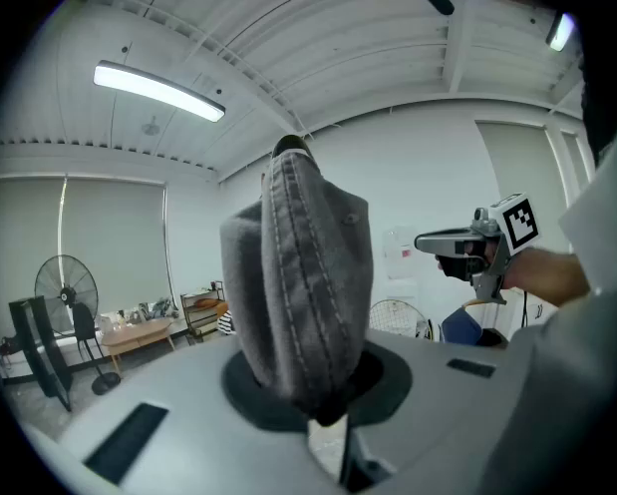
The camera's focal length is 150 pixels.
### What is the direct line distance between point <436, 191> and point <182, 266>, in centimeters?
356.4 cm

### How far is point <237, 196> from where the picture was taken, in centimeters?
253.2 cm

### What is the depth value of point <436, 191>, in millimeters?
1182 mm

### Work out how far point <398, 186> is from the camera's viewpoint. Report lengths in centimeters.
136.2 cm

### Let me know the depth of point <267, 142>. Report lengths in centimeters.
191.0 cm

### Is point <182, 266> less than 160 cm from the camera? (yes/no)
no

